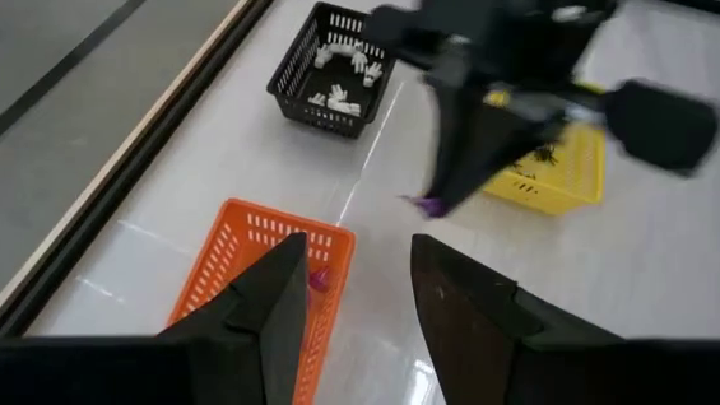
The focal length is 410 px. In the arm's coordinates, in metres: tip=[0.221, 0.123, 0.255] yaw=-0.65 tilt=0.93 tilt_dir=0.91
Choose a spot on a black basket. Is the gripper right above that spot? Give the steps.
Black basket: at (331, 68)
Spot straight below the gripper: (331, 383)
Gap right in the image ≈ 0.002 m
Gap up in the image ≈ 0.343 m
Image right, in the arm's axes = (cos(yaw), sin(yaw)) = (cos(-0.65), sin(-0.65)) = (0.796, -0.605)
Image up, in the arm's axes = (-sin(yaw), cos(yaw)) = (0.605, 0.796)
Move = gap right × image right + gap up × image up = 0.002 × (0.796, -0.605) + 0.343 × (0.605, 0.796) = (0.209, 0.272) m
Target = tip + move = (0.221, 0.123) + (0.209, 0.272) = (0.430, 0.395) m
Distance to move = √(0.209² + 0.272²) = 0.343 m
Lined up (within 0.02 m)? 0.343 ≥ 0.02, so no
